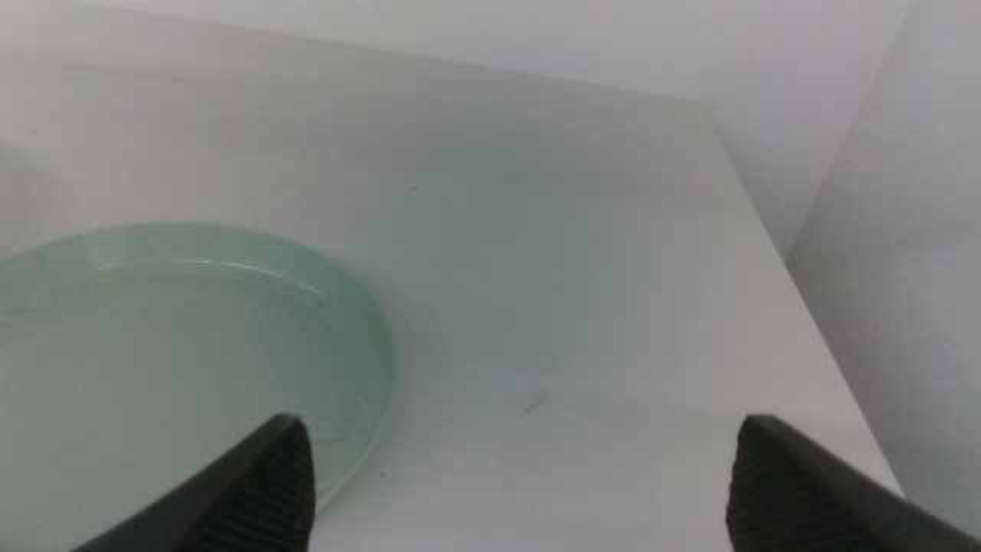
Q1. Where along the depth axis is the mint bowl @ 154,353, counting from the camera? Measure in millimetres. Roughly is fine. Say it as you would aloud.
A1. Two hundred ninety-two millimetres

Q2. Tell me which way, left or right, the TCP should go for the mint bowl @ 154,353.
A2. Left

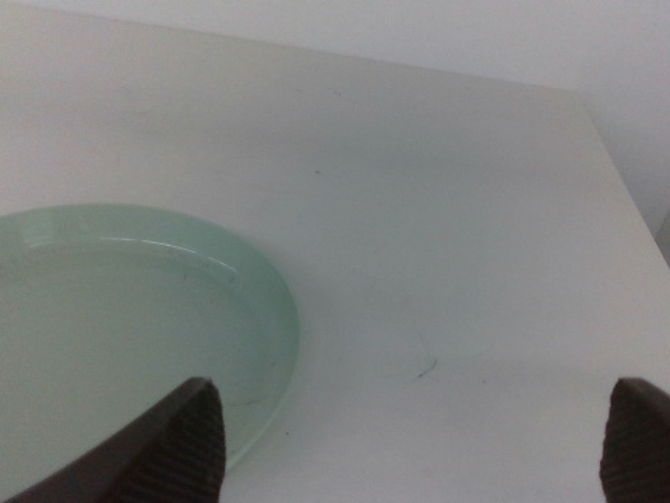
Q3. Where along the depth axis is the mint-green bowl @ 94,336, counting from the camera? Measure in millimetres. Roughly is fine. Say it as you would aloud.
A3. Two hundred eighty-eight millimetres

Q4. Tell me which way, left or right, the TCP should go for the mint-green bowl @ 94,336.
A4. Left

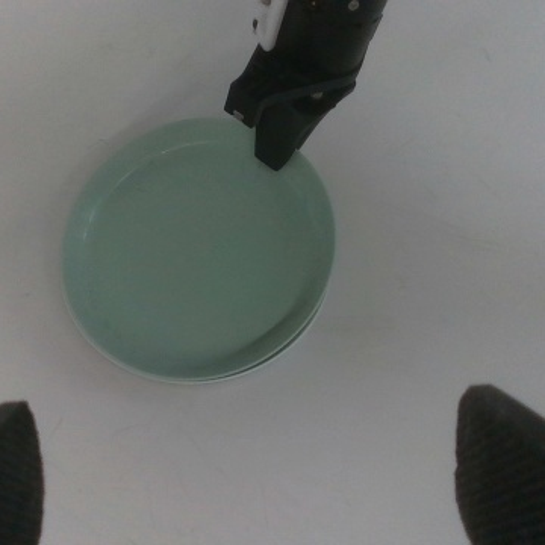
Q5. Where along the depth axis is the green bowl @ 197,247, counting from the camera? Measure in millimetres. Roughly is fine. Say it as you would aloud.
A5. Four hundred eighty-six millimetres

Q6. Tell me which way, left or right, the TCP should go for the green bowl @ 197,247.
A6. Left

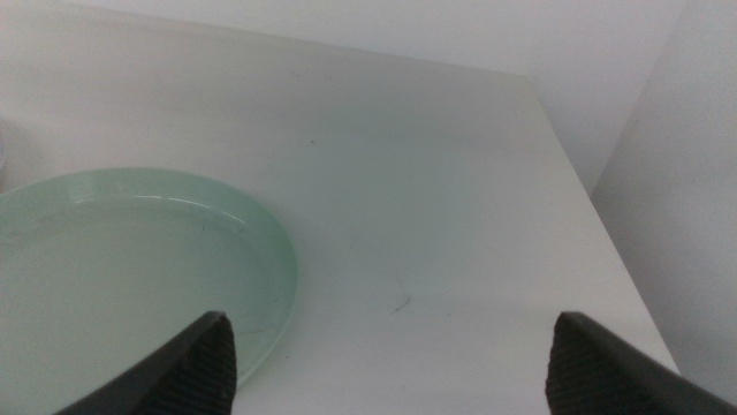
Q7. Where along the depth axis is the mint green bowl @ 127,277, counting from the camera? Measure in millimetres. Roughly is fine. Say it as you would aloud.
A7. Two hundred eighty-seven millimetres

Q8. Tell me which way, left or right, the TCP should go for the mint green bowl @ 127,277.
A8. Left

